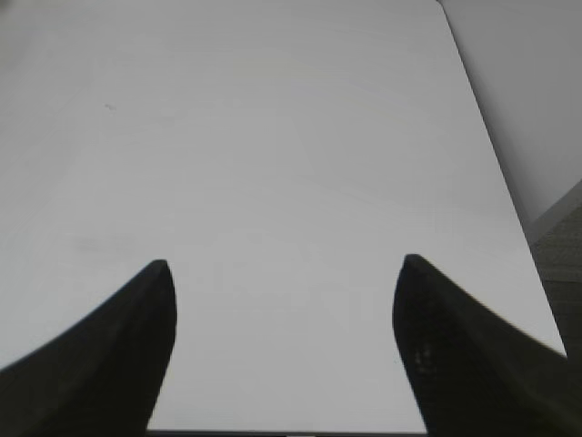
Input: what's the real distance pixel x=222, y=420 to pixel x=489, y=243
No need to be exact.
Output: 27cm
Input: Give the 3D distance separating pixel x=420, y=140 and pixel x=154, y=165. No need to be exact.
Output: 27cm
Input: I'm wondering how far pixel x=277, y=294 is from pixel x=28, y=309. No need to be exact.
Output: 18cm
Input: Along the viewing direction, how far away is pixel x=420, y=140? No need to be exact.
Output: 47cm
